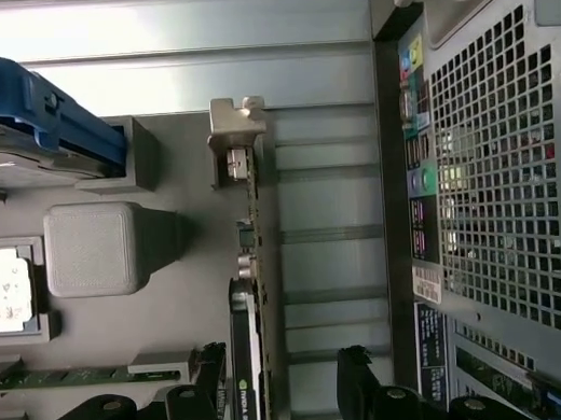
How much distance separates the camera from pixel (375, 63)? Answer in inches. 10.4 in
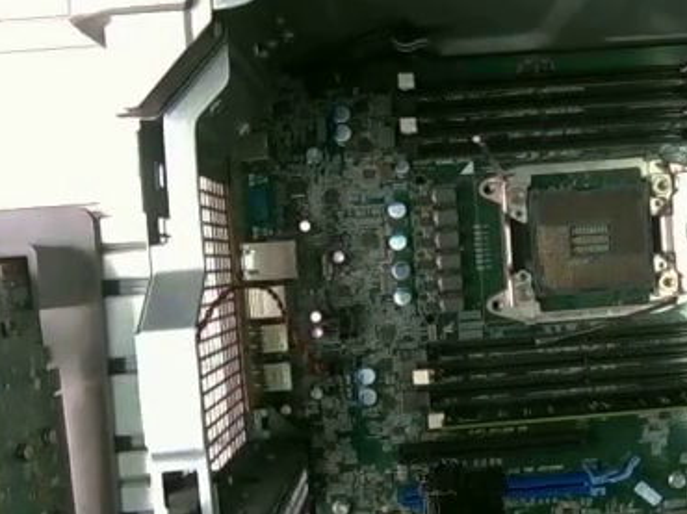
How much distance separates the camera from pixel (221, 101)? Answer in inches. 9.8 in
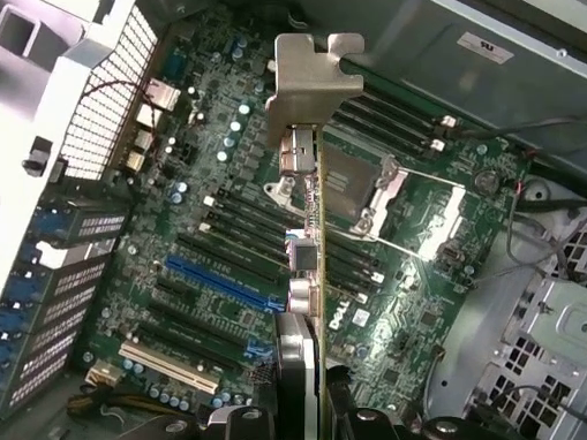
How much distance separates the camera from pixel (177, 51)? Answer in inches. 14.2 in
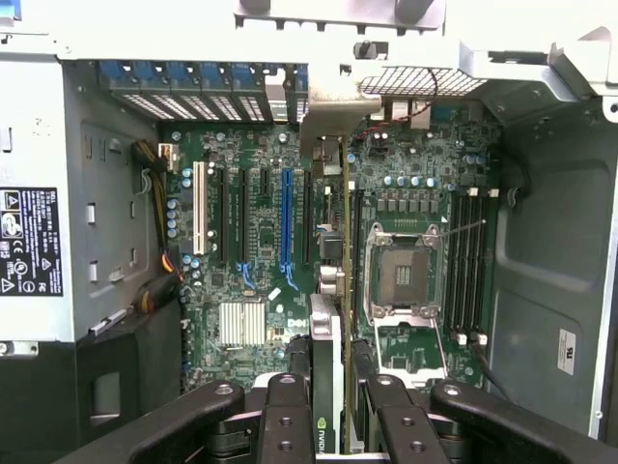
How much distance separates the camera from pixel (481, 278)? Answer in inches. 14.8 in
